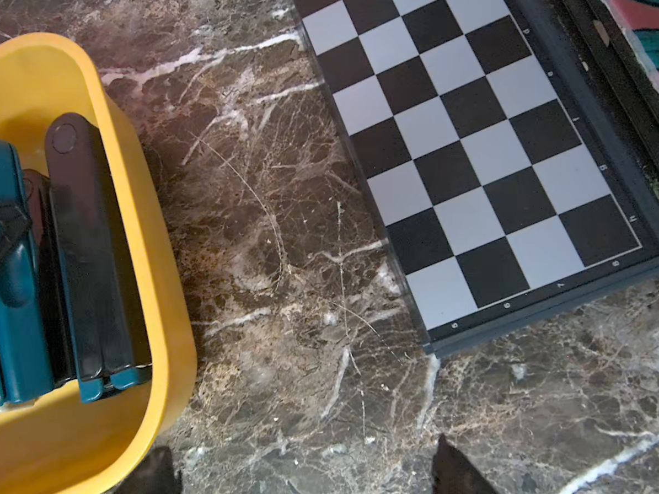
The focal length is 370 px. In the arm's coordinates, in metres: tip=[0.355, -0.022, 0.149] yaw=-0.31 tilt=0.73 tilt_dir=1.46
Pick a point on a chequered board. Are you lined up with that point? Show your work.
Chequered board: at (502, 211)
Where the gripper would land if it went straight down: (340, 398)
Offset right in the image ≈ 0.090 m
Offset up in the image ≈ 0.094 m
Image right, in the arm's axes = (cos(yaw), sin(yaw)) = (cos(-0.31), sin(-0.31)) = (0.952, -0.305)
Image up, in the arm's axes = (-sin(yaw), cos(yaw)) = (0.305, 0.952)
Move = offset right * image right + offset up * image up = 0.090 * (0.952, -0.305) + 0.094 * (0.305, 0.952) = (0.114, 0.062) m
New position = tip + move = (0.355, -0.022) + (0.114, 0.062) = (0.469, 0.040) m
Distance to move = sqrt(0.114^2 + 0.062^2) = 0.130 m
Lined up (within 0.02 m)? 0.130 >= 0.02, so no
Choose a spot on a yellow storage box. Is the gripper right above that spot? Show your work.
Yellow storage box: at (42, 457)
Where the gripper would land if it went straight down: (340, 398)
Offset right in the image ≈ -0.199 m
Offset up in the image ≈ -0.040 m
Image right, in the arm's axes = (cos(yaw), sin(yaw)) = (cos(-0.31), sin(-0.31)) = (0.952, -0.305)
Image up, in the arm's axes = (-sin(yaw), cos(yaw)) = (0.305, 0.952)
Move = offset right * image right + offset up * image up = -0.199 * (0.952, -0.305) + (-0.040) * (0.305, 0.952) = (-0.202, 0.023) m
New position = tip + move = (0.355, -0.022) + (-0.202, 0.023) = (0.153, 0.001) m
Distance to move = sqrt((-0.202)^2 + 0.023^2) = 0.203 m
Lined up (within 0.02 m)? 0.203 >= 0.02, so no
